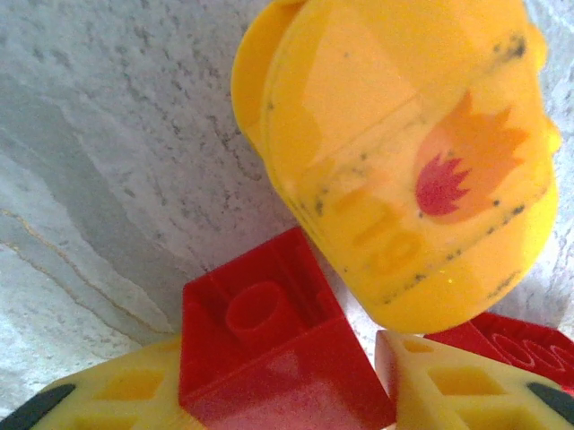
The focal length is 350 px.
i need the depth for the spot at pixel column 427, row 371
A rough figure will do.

approx. 67 millimeters

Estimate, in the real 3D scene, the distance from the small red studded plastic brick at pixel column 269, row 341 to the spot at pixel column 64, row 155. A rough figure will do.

approx. 51 millimeters

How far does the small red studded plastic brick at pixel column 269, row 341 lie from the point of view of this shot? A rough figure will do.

approx. 63 millimeters

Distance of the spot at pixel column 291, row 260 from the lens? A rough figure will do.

approx. 76 millimeters

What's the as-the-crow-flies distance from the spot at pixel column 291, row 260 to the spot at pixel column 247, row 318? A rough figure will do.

approx. 15 millimeters

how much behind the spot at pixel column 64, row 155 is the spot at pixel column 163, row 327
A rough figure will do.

approx. 23 millimeters

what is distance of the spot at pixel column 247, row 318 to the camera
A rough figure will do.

approx. 70 millimeters

